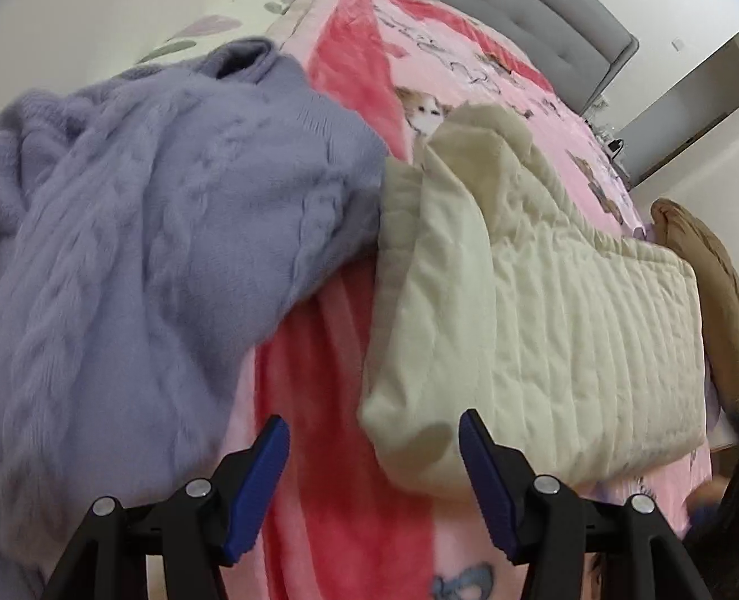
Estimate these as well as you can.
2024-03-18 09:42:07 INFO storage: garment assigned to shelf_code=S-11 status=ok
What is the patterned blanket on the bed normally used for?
Keeping a person warm in bed
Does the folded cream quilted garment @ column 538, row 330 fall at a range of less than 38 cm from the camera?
yes
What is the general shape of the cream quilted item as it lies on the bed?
It is roughly rectangular, with soft, rounded edges.
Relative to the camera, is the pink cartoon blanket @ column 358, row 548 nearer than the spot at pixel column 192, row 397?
no
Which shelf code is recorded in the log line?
The recorded shelf code is S-11.
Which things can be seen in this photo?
The photo shows a lilac knitted garment, a cream quilted item, a pink and red patterned blanket, a grey headboard, a brown fabric item and parts of a black and blue gripper.
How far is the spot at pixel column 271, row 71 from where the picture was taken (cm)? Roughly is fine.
24
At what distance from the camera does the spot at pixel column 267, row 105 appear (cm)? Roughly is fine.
19
